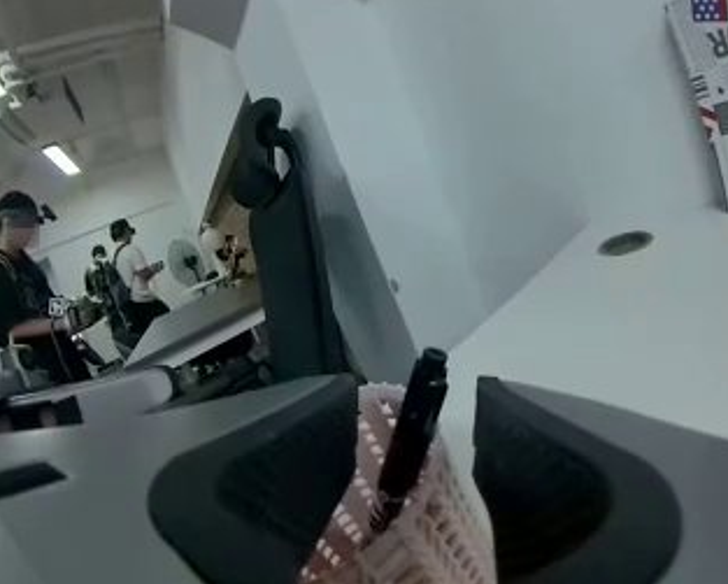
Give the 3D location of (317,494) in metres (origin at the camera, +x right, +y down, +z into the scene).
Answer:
(-0.015, 0.059, 0.102)

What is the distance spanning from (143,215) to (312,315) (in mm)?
5599

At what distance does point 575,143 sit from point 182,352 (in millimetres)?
1150

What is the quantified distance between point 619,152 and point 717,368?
34.2cm

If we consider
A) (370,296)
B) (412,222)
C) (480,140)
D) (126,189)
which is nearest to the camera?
(480,140)

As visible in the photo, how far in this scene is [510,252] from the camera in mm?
628

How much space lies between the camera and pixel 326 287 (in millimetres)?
548

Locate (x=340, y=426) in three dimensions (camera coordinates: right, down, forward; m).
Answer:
(-0.008, 0.042, 0.112)

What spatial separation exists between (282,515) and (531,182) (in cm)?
56.6

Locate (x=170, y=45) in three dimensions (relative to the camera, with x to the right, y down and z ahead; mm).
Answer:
(-1533, -1725, 2105)

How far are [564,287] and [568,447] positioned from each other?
0.328 metres

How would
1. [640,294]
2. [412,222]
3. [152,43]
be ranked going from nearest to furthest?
[640,294] → [412,222] → [152,43]

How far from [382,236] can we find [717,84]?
56.1cm

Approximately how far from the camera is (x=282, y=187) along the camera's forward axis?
1.971 feet

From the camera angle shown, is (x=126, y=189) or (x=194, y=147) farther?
(x=126, y=189)

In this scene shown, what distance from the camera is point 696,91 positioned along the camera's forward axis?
233 mm

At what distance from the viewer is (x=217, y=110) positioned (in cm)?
152.9

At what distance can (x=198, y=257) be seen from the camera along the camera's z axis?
4872 mm

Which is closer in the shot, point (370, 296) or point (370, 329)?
point (370, 296)

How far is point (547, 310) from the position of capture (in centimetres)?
32.5

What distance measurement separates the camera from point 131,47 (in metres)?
2.284

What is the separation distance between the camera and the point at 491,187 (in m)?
0.585

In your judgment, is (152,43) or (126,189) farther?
(126,189)
